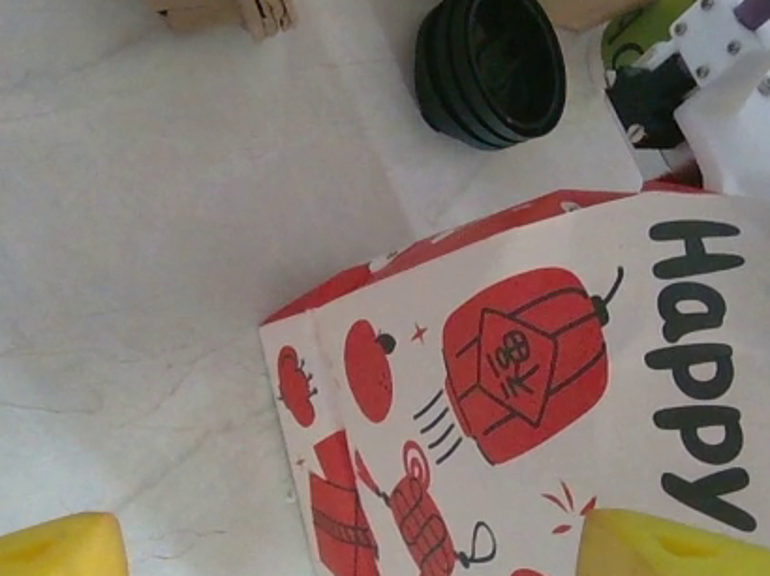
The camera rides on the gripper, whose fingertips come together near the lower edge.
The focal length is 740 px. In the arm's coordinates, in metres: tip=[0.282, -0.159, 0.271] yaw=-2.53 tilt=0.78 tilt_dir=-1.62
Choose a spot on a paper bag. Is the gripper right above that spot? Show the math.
Paper bag: at (549, 363)
Spot straight below the gripper: (32, 429)
Error right in the image ≈ 0.085 m
Error up in the image ≈ 0.024 m
Image right, in the arm's axes = (cos(yaw), sin(yaw)) = (cos(-2.53), sin(-2.53)) = (-0.819, -0.574)
Image up, in the arm's axes = (-sin(yaw), cos(yaw)) = (0.574, -0.819)
Move = error right × image right + error up × image up = 0.085 × (-0.819, -0.574) + 0.024 × (0.574, -0.819) = (-0.056, -0.068) m
Target = tip + move = (0.282, -0.159) + (-0.056, -0.068) = (0.226, -0.227) m
Distance to move = √((-0.056)² + (-0.068)²) = 0.088 m
Lined up (within 0.02 m)? 0.088 ≥ 0.02, so no
